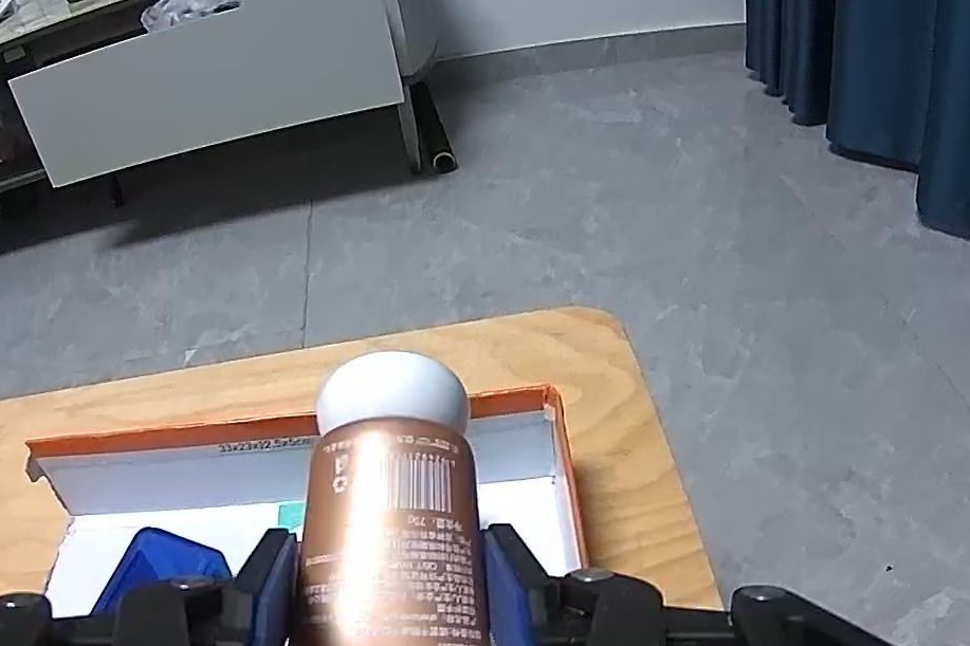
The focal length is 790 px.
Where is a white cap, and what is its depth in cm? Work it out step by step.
Location: (391, 392)
Endpoints: (320, 393), (465, 390)
Apparent size = sqrt((465 - 320)^2 + (393 - 390)^2) = 145 px
True size ≈ 2.9 cm
Distance from the camera = focal length * true size / apparent size = 790 * 2.9 / 145 = 15.8 cm
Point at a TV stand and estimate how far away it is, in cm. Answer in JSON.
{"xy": [207, 81], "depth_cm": 114.3}
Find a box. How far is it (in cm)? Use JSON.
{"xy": [527, 402], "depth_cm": 29.6}
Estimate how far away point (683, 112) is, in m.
1.402
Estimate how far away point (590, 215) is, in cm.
118.8
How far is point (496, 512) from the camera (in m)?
0.310
